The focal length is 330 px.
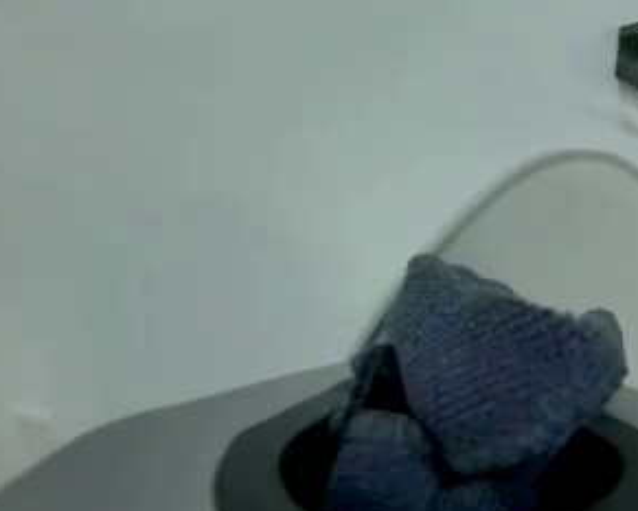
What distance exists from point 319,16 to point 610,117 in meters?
0.49

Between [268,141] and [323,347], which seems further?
[323,347]

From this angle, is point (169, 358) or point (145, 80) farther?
point (169, 358)

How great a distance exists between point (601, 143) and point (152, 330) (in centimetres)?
71.0

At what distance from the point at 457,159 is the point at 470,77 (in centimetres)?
10.8

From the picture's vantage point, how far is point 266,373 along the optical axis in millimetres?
451

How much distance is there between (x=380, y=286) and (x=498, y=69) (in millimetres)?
329

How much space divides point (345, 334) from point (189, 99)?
1.086 ft

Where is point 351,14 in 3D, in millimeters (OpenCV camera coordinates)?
(19, -264, 313)

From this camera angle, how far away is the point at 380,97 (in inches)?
13.63

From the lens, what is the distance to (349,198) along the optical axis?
384 mm

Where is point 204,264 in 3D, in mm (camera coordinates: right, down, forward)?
(-130, 11, 397)

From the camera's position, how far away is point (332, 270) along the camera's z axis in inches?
16.22

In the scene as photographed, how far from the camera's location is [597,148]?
1.261 ft

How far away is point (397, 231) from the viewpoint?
40.2cm

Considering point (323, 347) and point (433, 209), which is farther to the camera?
point (323, 347)

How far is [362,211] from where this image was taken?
0.39m

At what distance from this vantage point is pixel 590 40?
0.32 m

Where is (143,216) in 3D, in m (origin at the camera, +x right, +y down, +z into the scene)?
(-0.195, -0.038, 0.373)

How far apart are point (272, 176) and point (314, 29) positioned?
167mm

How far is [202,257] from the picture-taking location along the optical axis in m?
0.39
